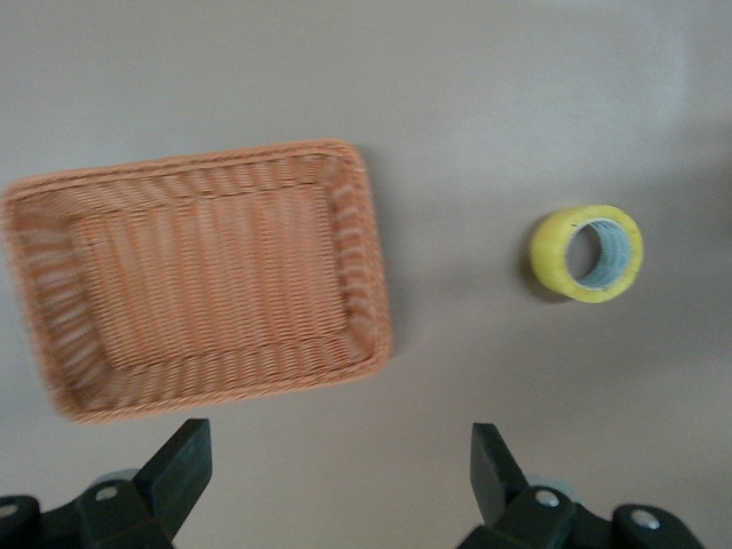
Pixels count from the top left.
i need the depth for the tape
Report lengths in millimeters.
542
camera to the point at [432, 85] distance pls
Report lengths in millimeters.
491
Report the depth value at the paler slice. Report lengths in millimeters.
not in frame
Is the camera more than 600 millimeters away from the point at [114, 308]?
no
